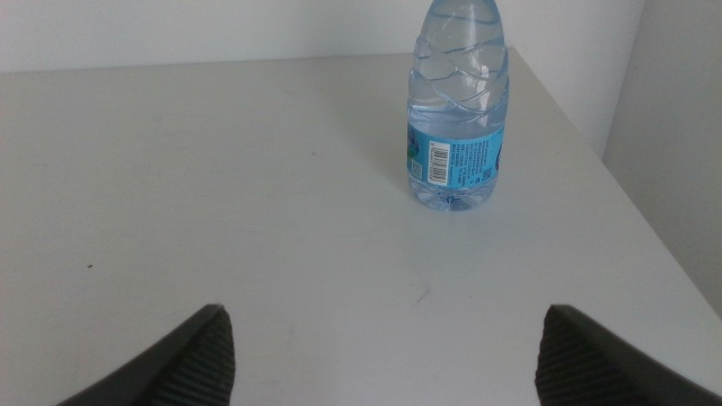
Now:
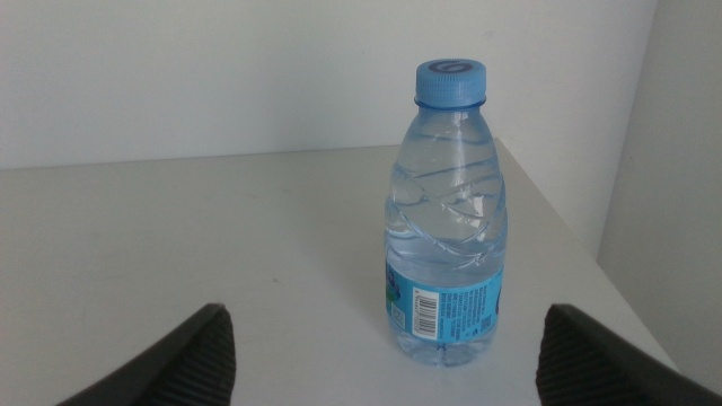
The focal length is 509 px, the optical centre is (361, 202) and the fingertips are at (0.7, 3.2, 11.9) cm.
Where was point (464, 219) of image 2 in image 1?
[472, 79]
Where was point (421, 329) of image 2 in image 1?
[434, 177]
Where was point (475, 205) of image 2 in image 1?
[482, 71]
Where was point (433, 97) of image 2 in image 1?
out of view
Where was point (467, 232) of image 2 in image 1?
[475, 91]
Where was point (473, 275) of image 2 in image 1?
[477, 129]
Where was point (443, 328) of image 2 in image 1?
[452, 175]
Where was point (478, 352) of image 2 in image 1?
[480, 201]
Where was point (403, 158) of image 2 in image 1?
[424, 35]
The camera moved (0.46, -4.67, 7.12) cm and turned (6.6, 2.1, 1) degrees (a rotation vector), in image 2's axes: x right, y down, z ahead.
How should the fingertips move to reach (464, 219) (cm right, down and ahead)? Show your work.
Match in image 1: (472, 79)
Lens distortion: small
Without the rotation = (472, 79) rotated by (-6.6, -2.1, -1) degrees = (449, 139)
Parallax in y = 139 - 219 = -80 px
Pixels from centre = 139 - 202 = -63 px
Depth = (focal length · move down - pixels from centre · move ahead) / parallax = (509 · (-4.67) - (-63) · 7.12) / (-80) = (-2377.03 - (-448.56)) / (-80) = -1928.47 / (-80) = 24.1 cm
Right of the camera = (x - centre x) · depth / focal length = (464 - 361) · 24.1 / 509 = 4.9 cm
Down from the camera = (y - centre y) · depth / focal length = (219 - 202) · 24.1 / 509 = 0.8 cm
From the fingertips = (right, down, depth) - fingertips = (4.9, 0.8, 24.1) - (0.7, 3.2, 11.9) = (4.2, -2.4, 12.2) cm
Between the fingers? no
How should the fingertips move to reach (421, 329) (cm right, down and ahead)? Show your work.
Match in image 1: (434, 177)
Lens distortion: small
Without the rotation = (434, 177) rotated by (-6.6, -2.1, -1) degrees = (415, 235)
Parallax in y = 235 - 329 = -94 px
Pixels from centre = 235 - 202 = 33 px
Depth = (focal length · move down - pixels from centre · move ahead) / parallax = (509 · (-4.67) - 33 · 7.12) / (-94) = (-2377.03 - 234.96) / (-94) = -2611.99 / (-94) = 27.8 cm
Right of the camera = (x - centre x) · depth / focal length = (421 - 361) · 27.8 / 509 = 3.3 cm
Down from the camera = (y - centre y) · depth / focal length = (329 - 202) · 27.8 / 509 = 6.9 cm
From the fingertips = (right, down, depth) - fingertips = (3.3, 6.9, 27.8) - (0.7, 3.2, 11.9) = (2.6, 3.7, 15.9) cm
Between the fingers? no
